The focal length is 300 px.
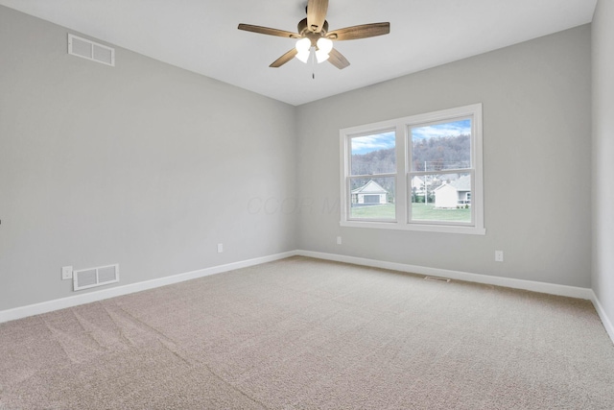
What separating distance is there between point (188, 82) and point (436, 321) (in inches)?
155

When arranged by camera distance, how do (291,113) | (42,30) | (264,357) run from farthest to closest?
(291,113) → (42,30) → (264,357)

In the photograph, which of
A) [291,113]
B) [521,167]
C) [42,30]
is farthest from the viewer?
[291,113]

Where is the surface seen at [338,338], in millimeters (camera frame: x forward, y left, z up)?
(2246, -233, -996)

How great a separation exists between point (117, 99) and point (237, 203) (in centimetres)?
196

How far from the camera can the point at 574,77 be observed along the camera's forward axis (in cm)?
301

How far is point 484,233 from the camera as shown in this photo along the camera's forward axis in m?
3.57

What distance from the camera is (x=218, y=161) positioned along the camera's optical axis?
427 cm

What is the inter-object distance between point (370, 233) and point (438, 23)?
278 centimetres

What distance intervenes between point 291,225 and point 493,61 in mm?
3690

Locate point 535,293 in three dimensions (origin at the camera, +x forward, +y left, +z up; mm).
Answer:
(3205, -2439, -941)

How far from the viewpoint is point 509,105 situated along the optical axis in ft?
11.1

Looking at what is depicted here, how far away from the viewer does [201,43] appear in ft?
10.7

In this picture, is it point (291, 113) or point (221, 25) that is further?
point (291, 113)

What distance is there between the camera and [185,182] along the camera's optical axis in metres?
3.89

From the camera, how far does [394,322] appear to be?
253 cm

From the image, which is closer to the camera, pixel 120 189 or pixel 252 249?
pixel 120 189

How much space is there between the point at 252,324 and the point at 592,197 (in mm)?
3394

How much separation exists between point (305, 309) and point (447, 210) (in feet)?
7.69

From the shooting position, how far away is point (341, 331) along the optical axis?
2.36 meters

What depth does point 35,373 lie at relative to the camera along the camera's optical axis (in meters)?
1.80

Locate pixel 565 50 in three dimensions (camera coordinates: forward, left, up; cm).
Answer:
(305, -262, 157)

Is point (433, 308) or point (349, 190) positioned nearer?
point (433, 308)
